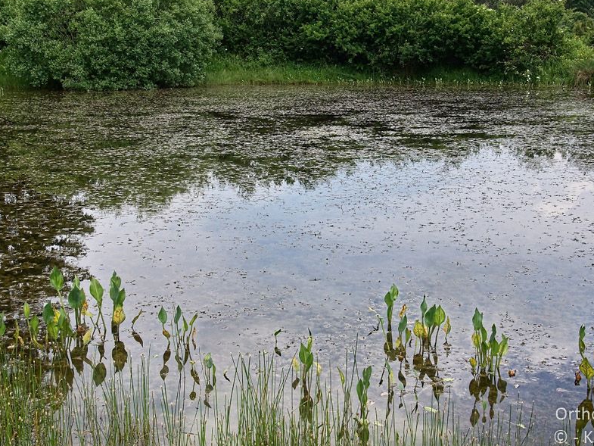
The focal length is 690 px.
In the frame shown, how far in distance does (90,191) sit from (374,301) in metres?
3.66

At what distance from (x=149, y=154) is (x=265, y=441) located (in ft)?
20.6

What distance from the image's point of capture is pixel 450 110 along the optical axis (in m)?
12.1

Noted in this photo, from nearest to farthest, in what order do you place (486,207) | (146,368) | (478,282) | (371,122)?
(146,368)
(478,282)
(486,207)
(371,122)

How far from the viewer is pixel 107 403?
9.22 ft

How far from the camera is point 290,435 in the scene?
8.30ft

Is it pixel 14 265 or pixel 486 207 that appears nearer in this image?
pixel 14 265

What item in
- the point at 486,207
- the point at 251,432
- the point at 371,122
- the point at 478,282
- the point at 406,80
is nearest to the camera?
the point at 251,432

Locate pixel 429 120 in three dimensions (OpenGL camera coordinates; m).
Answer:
(2.10, 1.62, -10.88)

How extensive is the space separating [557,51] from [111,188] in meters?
13.5

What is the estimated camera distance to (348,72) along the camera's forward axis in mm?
19192

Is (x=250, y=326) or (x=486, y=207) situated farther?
(x=486, y=207)

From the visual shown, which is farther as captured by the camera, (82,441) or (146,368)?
(146,368)

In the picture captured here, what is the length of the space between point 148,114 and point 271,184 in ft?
18.2

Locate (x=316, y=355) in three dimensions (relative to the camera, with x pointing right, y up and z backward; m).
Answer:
(0.10, -0.64, -3.34)

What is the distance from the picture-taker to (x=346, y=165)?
25.2 feet

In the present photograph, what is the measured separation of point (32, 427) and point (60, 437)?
7.7 inches

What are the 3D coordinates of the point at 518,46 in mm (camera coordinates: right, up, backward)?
(5451, 4335, -16820)

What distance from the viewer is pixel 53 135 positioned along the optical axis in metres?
9.58

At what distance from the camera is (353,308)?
12.7 ft

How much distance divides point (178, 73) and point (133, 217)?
11.3 m

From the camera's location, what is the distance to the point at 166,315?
3383 millimetres

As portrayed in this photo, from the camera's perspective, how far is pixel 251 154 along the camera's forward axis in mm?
8314
